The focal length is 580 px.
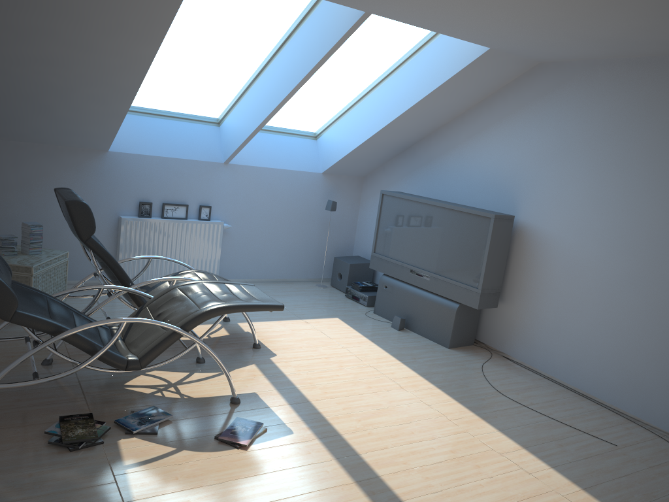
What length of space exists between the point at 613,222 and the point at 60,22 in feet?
15.3

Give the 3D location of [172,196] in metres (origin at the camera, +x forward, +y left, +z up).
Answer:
(6.79, 1.90, 0.64)

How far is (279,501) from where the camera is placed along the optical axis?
10.1 feet

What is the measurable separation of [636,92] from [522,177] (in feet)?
4.27

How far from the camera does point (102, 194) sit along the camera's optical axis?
639 cm

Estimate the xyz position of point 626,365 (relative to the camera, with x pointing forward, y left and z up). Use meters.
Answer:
(4.84, -2.44, -0.95)

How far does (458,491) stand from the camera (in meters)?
3.41

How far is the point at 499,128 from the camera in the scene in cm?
605

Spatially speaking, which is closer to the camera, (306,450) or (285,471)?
(285,471)

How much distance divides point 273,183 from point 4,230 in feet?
10.1

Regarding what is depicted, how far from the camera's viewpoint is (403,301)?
651cm

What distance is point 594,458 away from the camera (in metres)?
4.04

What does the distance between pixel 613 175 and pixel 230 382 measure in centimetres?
361

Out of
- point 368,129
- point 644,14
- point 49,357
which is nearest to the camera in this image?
point 644,14

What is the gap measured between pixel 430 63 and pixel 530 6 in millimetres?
2244

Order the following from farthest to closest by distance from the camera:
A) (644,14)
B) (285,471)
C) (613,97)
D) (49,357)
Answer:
(613,97) > (49,357) > (644,14) > (285,471)

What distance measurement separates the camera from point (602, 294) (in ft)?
16.5

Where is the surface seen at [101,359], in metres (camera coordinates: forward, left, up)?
(3.63, 1.46, -0.68)

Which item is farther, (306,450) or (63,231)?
(63,231)

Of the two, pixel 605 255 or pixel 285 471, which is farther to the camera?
pixel 605 255

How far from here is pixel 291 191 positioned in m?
7.60

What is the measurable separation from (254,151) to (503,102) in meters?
3.07

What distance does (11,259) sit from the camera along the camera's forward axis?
5.21 metres
